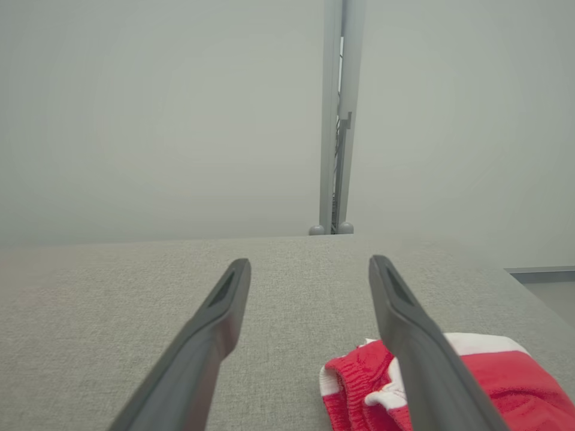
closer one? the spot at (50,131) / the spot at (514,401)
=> The nearer one is the spot at (514,401).
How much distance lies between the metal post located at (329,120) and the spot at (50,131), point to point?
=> Roughly 575 millimetres.
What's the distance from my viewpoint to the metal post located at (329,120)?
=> 637 millimetres from the camera.
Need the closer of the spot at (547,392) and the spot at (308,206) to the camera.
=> The nearer one is the spot at (547,392).
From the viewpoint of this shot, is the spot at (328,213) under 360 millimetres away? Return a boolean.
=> False
